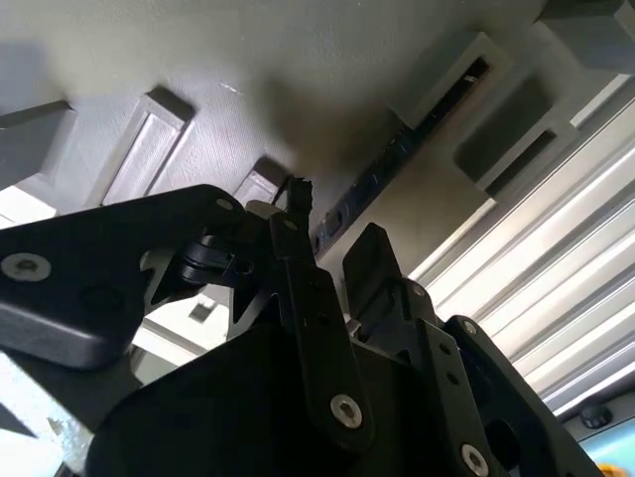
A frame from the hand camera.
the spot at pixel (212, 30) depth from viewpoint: 13.9cm
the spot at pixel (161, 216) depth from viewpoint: 9.2cm
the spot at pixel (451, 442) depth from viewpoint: 6.5cm
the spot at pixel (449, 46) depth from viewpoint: 14.0cm
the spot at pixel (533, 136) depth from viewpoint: 13.5cm
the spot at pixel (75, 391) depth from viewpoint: 6.0cm
